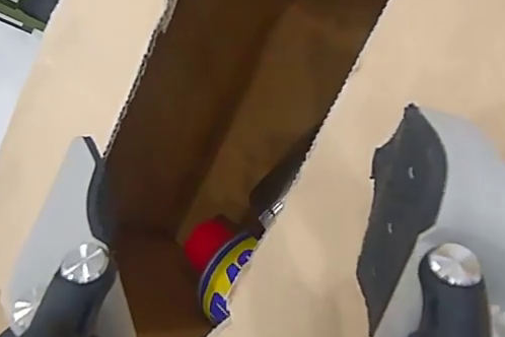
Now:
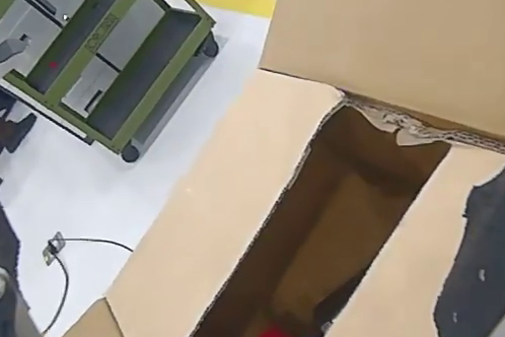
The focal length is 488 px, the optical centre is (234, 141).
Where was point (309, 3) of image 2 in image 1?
out of view
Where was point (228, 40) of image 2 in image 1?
out of view
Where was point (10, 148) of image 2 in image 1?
out of view
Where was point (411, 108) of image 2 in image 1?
out of view
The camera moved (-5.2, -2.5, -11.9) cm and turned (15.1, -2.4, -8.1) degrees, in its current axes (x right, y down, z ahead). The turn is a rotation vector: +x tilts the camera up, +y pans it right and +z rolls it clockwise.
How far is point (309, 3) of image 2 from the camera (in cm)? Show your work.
Match in image 1: out of view, so can't triangulate
Depth by eye ~ 35.6 cm
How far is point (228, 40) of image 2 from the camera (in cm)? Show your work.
Match in image 1: out of view, so can't triangulate
Depth by eye ~ 190.8 cm
